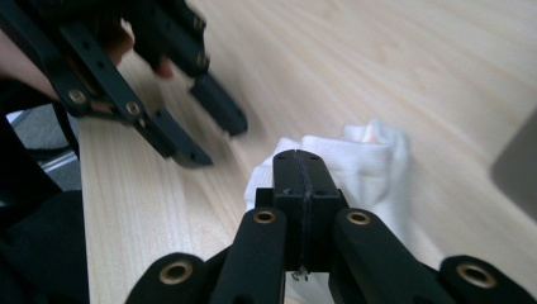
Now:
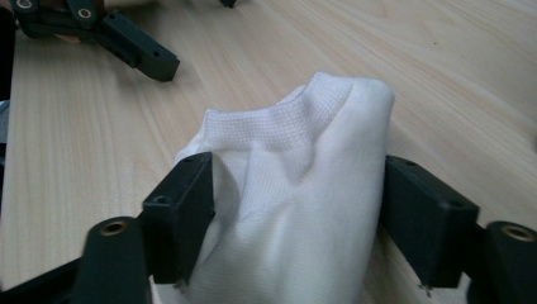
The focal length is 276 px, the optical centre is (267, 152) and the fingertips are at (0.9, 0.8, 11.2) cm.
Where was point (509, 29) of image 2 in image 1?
[479, 80]
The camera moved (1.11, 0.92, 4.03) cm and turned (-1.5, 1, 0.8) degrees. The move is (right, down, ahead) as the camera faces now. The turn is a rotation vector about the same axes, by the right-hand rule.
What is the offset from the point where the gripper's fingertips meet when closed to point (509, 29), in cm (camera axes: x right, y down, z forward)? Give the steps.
Match in image 1: (479, 80)
Lens distortion: small
Corrected for the turn = (479, 80) rotated by (1.5, -1, -0.8) degrees = (472, 70)
Parallax in y = 70 - 29 = 41 px
Pixels from centre = 70 - 152 = -82 px
Depth = (focal length · move down - pixels from centre · move ahead) / parallax = (276 · 0.92 - (-82) · 4.03) / 41 = (253.92 - (-330.46)) / 41 = 584.38 / 41 = 14.3 cm
Right of the camera ≈ 12.7 cm
Down from the camera ≈ -6.4 cm
From the fingertips = (right, down, depth) - fingertips = (12.7, -6.4, 14.3) - (0.9, 0.8, 11.2) = (11.8, -7.2, 3.1) cm
Would closing now pinch that exact spot? no
